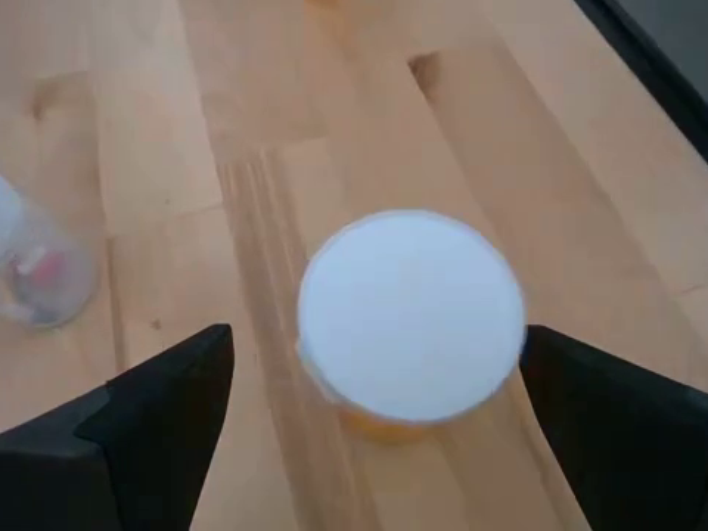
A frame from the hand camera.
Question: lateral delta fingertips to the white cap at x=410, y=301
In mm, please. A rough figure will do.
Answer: 5 mm right

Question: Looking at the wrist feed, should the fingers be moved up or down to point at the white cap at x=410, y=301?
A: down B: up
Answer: B

